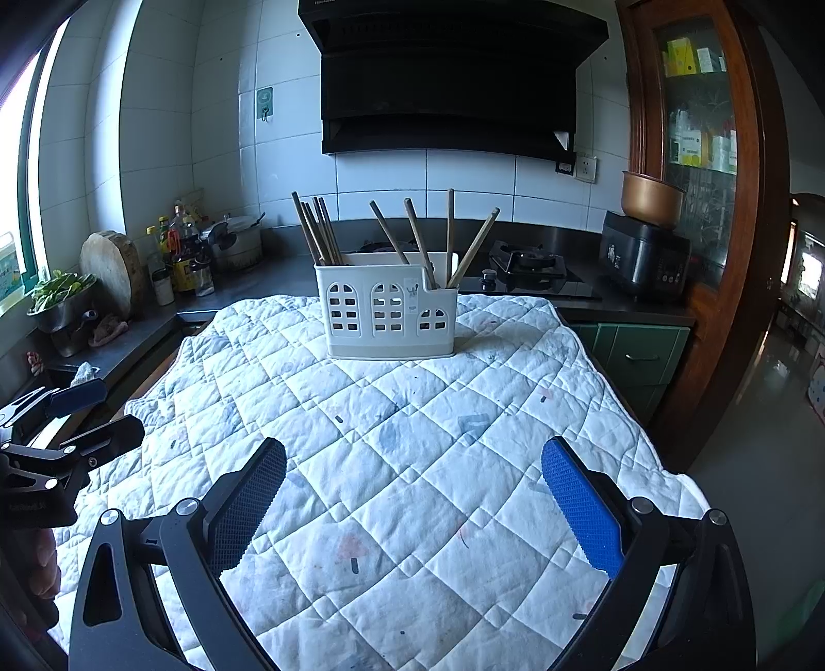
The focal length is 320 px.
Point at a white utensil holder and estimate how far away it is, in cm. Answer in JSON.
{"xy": [382, 313], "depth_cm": 43.2}
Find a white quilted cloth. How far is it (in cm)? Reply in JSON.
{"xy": [413, 472], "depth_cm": 29.6}
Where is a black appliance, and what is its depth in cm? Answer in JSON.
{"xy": [645, 259], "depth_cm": 70.0}
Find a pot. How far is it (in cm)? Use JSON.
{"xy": [648, 198], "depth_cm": 65.3}
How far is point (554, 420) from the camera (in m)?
0.348
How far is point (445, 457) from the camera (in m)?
0.311
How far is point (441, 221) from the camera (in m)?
1.087
